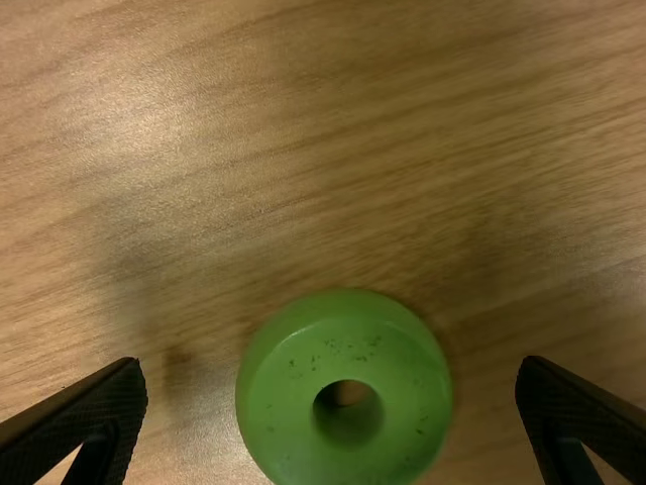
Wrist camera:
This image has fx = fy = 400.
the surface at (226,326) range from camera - 4.1 inches
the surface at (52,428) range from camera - 2.4 inches
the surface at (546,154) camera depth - 4.1 inches
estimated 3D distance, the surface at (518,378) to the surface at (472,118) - 2.5 inches
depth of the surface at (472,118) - 4.0 inches
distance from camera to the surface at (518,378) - 3.2 inches
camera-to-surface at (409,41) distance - 3.9 inches
